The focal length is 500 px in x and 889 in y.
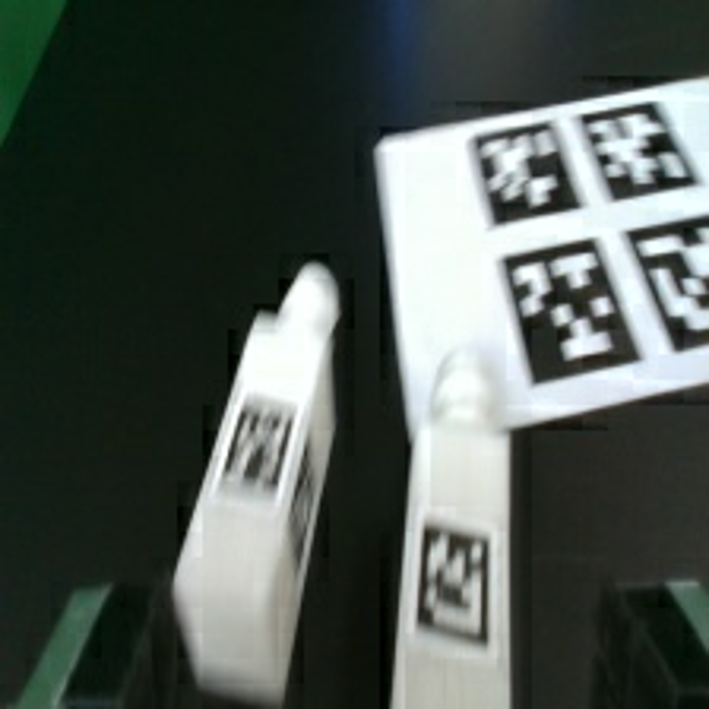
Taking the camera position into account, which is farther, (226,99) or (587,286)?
(226,99)

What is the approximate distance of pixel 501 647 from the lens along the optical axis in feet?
0.448

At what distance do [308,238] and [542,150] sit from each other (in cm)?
13.3

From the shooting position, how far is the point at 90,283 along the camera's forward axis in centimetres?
26.0

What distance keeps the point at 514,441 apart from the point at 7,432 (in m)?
0.219

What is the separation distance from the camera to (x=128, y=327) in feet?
0.803

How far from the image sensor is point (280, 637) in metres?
0.160

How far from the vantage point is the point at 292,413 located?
0.574 feet

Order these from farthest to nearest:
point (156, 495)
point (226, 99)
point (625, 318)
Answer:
point (226, 99) > point (625, 318) > point (156, 495)

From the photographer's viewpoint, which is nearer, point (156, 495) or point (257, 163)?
point (156, 495)

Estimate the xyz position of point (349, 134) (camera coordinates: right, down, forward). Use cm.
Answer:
(-0.6, -7.2, 30.0)

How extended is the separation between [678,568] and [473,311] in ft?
0.319

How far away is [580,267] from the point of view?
0.238m

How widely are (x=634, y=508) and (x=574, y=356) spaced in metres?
0.045

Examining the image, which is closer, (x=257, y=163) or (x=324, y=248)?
(x=324, y=248)

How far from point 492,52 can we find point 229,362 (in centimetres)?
21.0

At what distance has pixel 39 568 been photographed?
19.2 cm

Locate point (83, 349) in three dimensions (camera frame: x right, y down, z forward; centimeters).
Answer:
(-13.2, 0.0, 24.0)

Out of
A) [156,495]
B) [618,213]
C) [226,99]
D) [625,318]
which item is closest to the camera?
[156,495]

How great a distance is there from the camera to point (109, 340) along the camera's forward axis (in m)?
0.242

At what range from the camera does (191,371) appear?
9.01 inches

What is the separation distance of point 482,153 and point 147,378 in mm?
188

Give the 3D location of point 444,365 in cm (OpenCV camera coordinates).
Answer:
(3.2, 0.4, 18.9)
